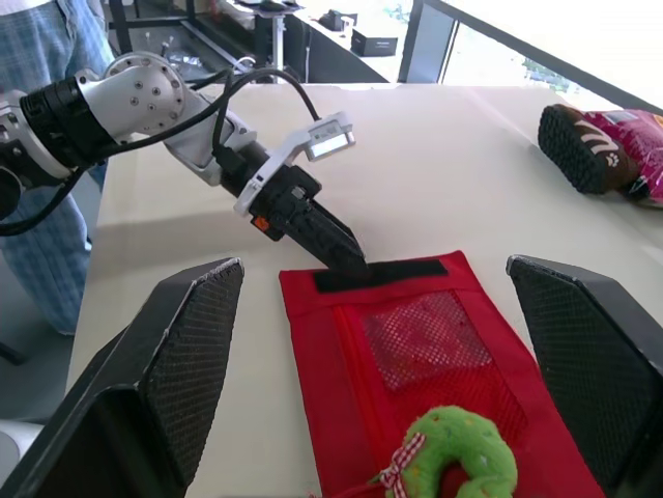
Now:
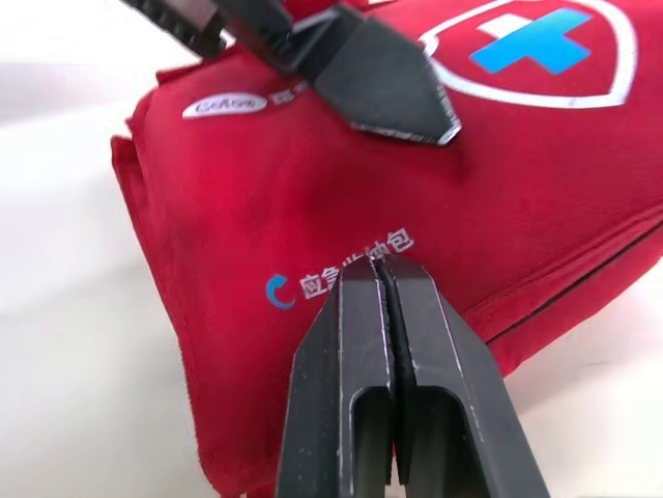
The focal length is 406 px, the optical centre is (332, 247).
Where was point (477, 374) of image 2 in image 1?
on the gripper
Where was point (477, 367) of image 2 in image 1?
on the gripper
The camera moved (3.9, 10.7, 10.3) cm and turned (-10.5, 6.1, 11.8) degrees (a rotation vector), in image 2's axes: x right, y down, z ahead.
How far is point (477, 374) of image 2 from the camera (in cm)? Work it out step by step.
Same point in image 1: it moves with the camera, so can't triangulate
Depth ≈ 6.0 cm
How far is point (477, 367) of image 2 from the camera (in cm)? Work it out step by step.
Same point in image 1: it moves with the camera, so can't triangulate
Depth ≈ 6.1 cm
